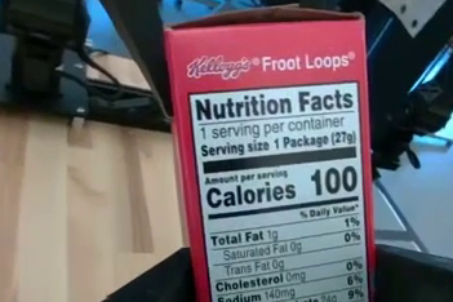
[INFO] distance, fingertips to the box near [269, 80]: 5 centimeters
